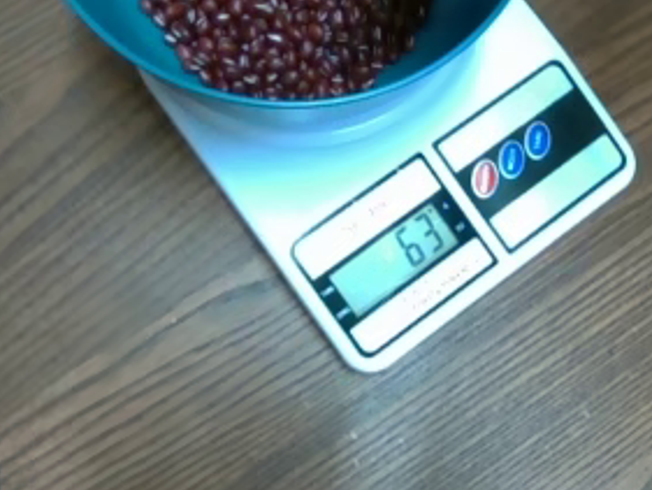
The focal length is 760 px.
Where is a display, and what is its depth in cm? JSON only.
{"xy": [393, 261], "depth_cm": 30.4}
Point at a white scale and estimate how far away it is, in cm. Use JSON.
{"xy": [402, 191], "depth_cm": 30.6}
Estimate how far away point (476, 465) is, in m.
0.31
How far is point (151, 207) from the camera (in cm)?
31.8
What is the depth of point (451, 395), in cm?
31.4
